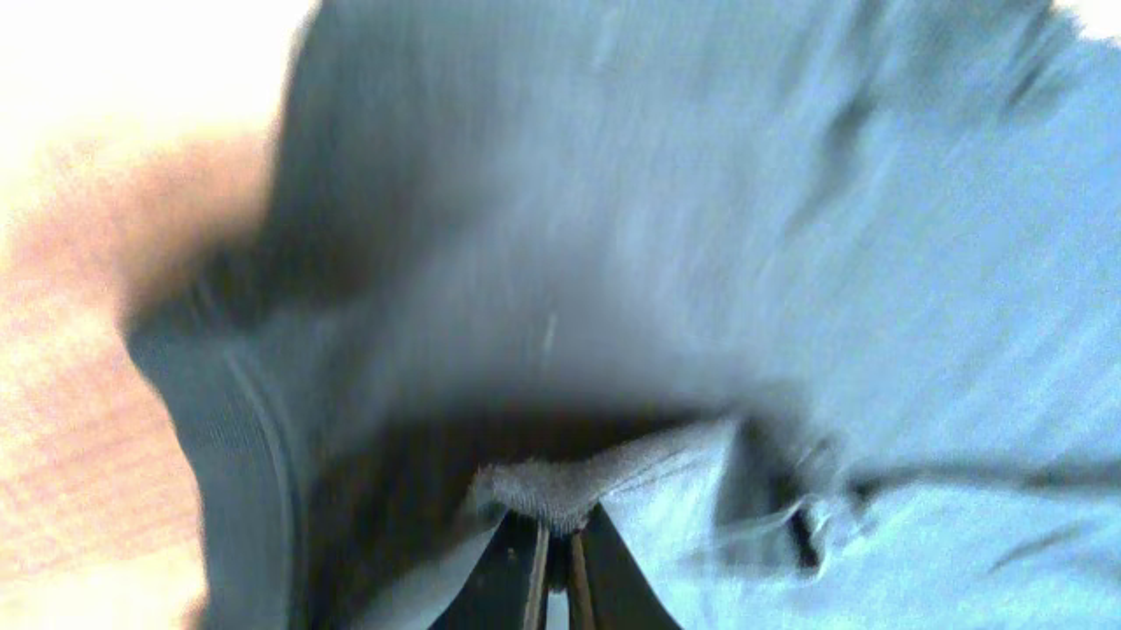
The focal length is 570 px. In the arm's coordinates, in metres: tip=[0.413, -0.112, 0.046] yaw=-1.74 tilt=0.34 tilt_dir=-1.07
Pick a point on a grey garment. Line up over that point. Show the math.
Grey garment: pixel (662, 212)
Spot straight below the gripper: (500, 389)
Gap right in the picture ~ 0.043 m
Gap up in the picture ~ 0.046 m
Picture right, in the arm's axes = (cos(yaw), sin(yaw)) = (cos(-1.74), sin(-1.74)) = (-0.168, -0.986)
Picture up, in the arm's axes = (-sin(yaw), cos(yaw)) = (0.986, -0.168)
Move = gap right * picture right + gap up * picture up = 0.043 * (-0.168, -0.986) + 0.046 * (0.986, -0.168) = (0.038, -0.050) m
Target = tip + move = (0.413, -0.112) + (0.038, -0.050) = (0.451, -0.162) m
Length of the move = sqrt(0.038**2 + (-0.050)**2) = 0.063 m
Lined up to begin with (within 0.02 m)? 0.063 >= 0.02, so no
